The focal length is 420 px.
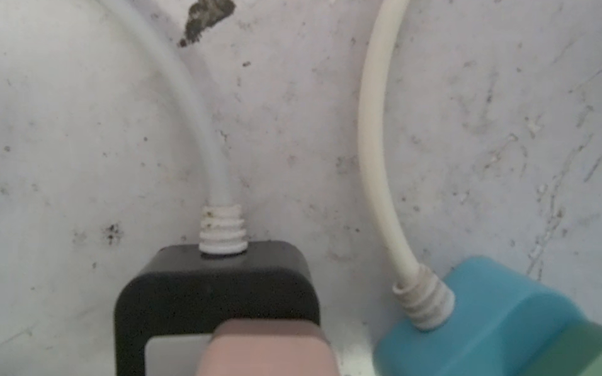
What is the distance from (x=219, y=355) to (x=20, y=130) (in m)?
0.093

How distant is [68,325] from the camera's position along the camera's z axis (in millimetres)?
126

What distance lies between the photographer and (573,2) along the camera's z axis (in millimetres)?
136

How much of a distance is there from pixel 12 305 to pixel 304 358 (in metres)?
0.097

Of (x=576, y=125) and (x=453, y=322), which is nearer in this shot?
(x=453, y=322)

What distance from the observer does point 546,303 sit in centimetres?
10.8

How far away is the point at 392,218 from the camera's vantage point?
0.406ft

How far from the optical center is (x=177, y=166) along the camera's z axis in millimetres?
127

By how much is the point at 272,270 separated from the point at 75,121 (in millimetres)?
76

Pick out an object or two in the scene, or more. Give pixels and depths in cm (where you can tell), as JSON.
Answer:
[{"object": "glossy teal strip", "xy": [450, 356], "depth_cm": 10.9}, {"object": "white cable", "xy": [371, 113]}]

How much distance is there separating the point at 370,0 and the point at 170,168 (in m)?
0.078

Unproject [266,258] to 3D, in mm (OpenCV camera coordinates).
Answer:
(-9, 17, 109)

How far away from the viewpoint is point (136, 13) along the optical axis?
121 millimetres

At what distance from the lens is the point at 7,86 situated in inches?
4.76

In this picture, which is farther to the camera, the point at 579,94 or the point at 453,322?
the point at 579,94

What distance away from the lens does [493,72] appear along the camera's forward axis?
0.135 m

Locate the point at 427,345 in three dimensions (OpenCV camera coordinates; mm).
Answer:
(33, 38, 117)
